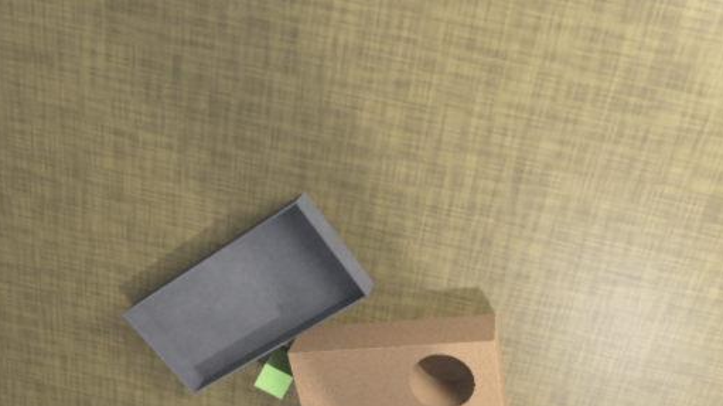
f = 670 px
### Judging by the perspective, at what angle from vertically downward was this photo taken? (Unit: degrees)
24°

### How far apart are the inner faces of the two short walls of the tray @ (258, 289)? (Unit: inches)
6.9 inches

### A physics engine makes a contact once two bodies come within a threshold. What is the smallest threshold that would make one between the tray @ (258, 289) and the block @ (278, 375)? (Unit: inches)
0.2 inches

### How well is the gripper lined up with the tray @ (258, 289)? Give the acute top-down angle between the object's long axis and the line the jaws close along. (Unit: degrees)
34°

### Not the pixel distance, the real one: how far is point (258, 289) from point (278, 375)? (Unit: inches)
2.7 inches

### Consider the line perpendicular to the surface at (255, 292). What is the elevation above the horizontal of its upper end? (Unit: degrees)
90°

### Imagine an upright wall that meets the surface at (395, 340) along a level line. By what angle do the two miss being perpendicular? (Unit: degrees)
89°

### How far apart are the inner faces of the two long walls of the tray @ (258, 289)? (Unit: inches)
3.3 inches

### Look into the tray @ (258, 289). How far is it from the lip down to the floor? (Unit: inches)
0.8 inches

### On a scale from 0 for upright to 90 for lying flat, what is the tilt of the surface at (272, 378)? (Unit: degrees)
90°

